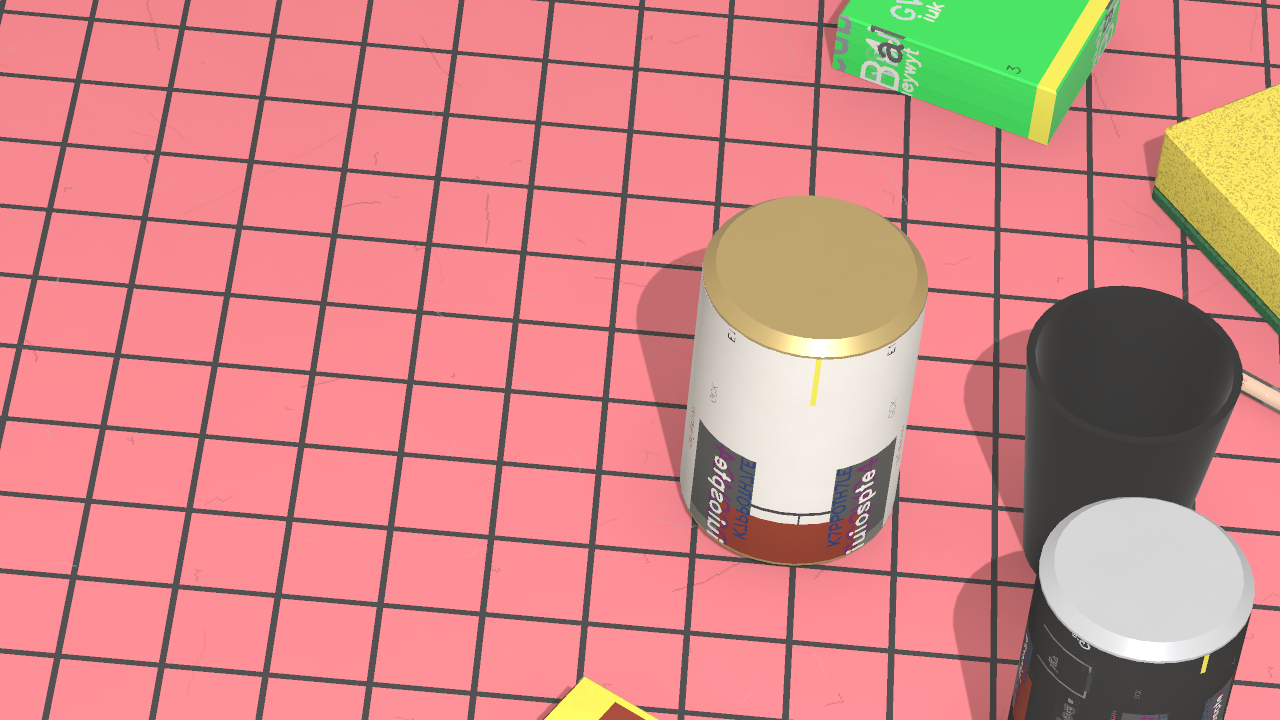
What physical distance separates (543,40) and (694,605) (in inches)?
11.09

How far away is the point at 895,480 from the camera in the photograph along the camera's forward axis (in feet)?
4.94

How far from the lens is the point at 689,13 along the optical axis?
5.564ft

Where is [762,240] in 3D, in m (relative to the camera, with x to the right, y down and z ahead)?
(0.040, -0.039, 1.457)

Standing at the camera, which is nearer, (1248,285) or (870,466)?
(870,466)

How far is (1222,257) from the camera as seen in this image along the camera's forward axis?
1.61 meters

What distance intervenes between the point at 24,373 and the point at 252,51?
0.601 ft

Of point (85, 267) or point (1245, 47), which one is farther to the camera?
point (1245, 47)

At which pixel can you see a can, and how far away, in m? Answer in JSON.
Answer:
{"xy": [801, 378], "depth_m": 1.436}

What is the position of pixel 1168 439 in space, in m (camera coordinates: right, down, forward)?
(0.170, 0.026, 1.433)

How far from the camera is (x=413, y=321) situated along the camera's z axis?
1.57 metres

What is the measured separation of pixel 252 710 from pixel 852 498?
0.21 m

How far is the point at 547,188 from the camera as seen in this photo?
162.5cm

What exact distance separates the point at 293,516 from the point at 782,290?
0.19m

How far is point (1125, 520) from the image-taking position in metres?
1.37

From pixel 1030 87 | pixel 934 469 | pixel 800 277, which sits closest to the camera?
pixel 800 277

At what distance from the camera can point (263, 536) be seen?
1.50 meters

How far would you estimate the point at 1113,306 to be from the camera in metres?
1.48
